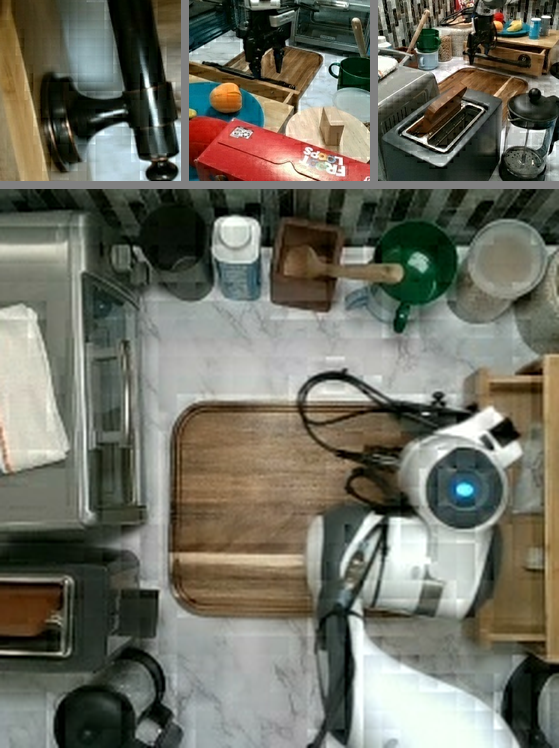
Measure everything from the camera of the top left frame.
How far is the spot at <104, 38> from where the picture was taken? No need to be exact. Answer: 25 cm from the camera.
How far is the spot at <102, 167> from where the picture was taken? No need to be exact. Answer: 26 cm from the camera.
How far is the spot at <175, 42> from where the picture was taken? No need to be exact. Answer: 23 cm from the camera.
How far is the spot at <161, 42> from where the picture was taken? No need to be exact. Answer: 23 cm from the camera.
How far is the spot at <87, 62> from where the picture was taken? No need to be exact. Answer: 25 cm from the camera.
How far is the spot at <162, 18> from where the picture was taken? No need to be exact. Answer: 23 cm from the camera.
